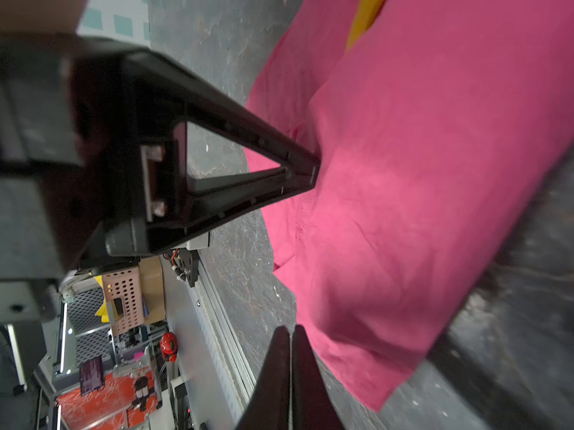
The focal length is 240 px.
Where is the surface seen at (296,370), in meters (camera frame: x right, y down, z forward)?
(0.003, 0.042, 0.072)

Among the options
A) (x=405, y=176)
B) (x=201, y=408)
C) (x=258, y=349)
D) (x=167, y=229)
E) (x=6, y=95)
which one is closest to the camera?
(x=6, y=95)

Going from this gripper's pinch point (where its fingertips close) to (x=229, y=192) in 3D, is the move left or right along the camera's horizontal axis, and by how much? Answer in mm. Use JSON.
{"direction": "left", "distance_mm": 26}

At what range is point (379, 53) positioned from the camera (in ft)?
0.230

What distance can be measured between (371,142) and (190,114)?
0.059 m

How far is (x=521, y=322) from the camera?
0.066m

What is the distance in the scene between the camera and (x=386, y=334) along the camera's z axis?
8.9 cm

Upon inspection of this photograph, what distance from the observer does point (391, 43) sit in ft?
0.219

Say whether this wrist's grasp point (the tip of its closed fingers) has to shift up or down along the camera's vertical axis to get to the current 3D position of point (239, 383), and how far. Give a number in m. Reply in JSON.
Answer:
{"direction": "down", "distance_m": 0.132}

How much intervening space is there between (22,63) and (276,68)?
112 mm

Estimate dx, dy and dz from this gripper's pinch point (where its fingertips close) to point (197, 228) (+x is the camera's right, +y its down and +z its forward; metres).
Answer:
(-0.038, -0.042, 0.006)

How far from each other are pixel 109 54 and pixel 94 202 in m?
0.039

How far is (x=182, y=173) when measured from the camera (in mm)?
98

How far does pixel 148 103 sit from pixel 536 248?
0.370 ft

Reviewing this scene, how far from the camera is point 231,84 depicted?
0.190 m

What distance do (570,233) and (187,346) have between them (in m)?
0.623

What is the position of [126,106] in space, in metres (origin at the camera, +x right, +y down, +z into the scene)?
(-0.046, -0.029, 0.069)

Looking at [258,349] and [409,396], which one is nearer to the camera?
[409,396]

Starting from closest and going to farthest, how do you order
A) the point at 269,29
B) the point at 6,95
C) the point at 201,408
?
the point at 6,95 < the point at 269,29 < the point at 201,408

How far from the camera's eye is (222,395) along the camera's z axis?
0.348 meters

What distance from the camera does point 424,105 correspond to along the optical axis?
0.062 meters

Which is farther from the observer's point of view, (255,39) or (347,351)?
(255,39)

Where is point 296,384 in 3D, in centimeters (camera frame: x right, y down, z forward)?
(0.3, 4.3, 6.7)

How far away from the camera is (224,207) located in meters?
0.105

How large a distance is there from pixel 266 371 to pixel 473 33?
0.097 metres

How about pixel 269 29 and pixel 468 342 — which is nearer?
pixel 468 342

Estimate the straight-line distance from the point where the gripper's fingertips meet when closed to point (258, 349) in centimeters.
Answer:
14.4
